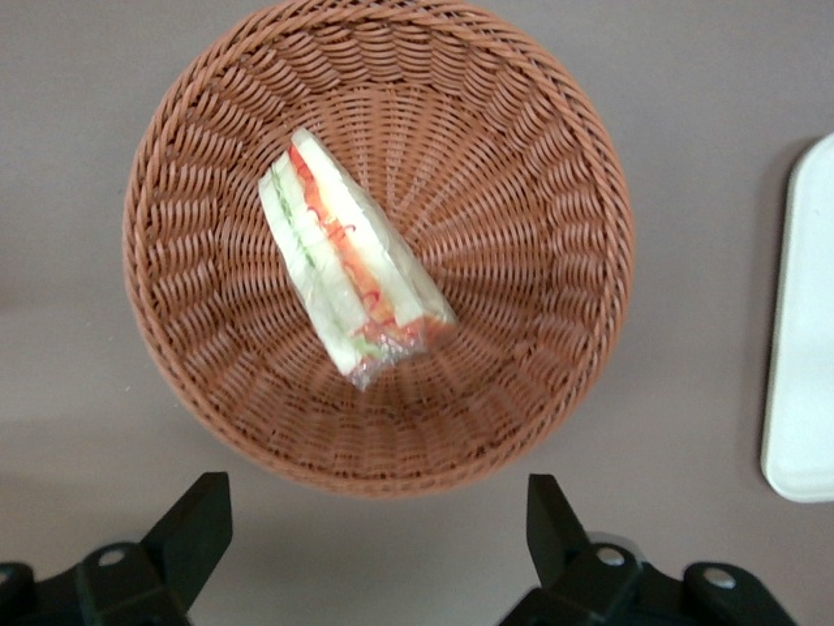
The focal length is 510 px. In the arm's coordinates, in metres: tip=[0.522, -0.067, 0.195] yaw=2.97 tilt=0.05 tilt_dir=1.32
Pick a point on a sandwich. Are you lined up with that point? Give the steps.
Sandwich: pixel (348, 261)
Spot straight below the gripper: (402, 335)
Error right in the picture ≈ -0.020 m
Error up in the picture ≈ 0.063 m
Picture right, in the arm's axes = (cos(yaw), sin(yaw)) = (cos(2.97), sin(2.97)) = (-0.985, 0.171)
Picture up, in the arm's axes = (-sin(yaw), cos(yaw)) = (-0.171, -0.985)
Move = error right · picture right + error up · picture up = -0.020 · (-0.985, 0.171) + 0.063 · (-0.171, -0.985) = (0.009, -0.065) m
Goal = tip + move = (0.522, -0.067) + (0.009, -0.065) = (0.531, -0.132) m
Length of the move = √(0.009² + (-0.065)²) = 0.066 m
Lined up (within 0.02 m)? 0.066 ≥ 0.02, so no
